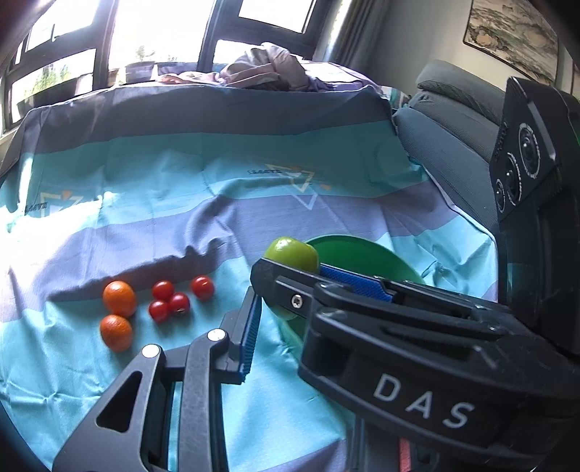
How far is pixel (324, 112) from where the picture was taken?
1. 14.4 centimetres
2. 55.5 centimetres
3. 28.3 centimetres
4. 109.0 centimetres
2.
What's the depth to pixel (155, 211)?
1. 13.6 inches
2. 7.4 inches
1.
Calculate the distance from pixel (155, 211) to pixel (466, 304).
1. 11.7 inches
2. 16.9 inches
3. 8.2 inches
2.
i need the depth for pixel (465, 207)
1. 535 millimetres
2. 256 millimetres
1.
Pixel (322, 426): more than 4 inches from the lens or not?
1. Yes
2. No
1.
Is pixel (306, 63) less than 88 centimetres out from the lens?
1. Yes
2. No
1.
